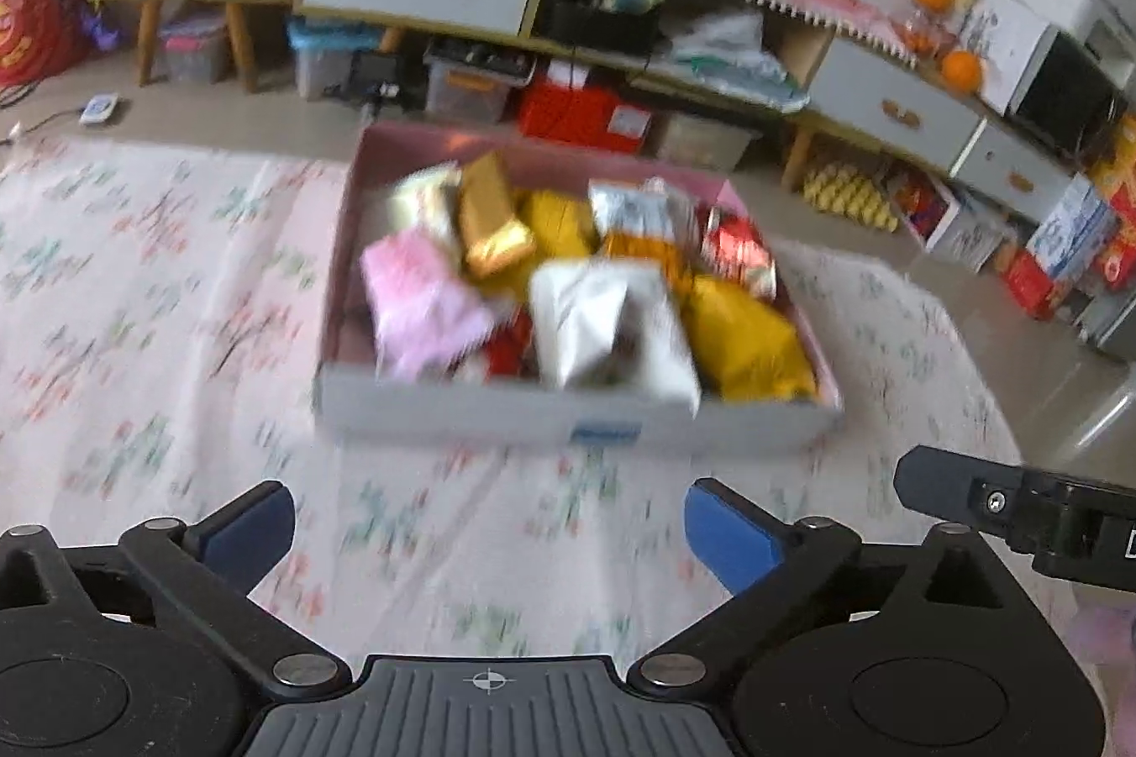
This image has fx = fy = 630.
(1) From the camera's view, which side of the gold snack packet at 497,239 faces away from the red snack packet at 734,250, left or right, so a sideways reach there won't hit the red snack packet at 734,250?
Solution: Left.
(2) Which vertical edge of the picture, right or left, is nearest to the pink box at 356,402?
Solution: Left.
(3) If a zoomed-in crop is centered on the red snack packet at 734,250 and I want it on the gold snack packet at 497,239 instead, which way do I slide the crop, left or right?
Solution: Left.
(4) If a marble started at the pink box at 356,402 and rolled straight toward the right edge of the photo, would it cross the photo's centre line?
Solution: Yes.
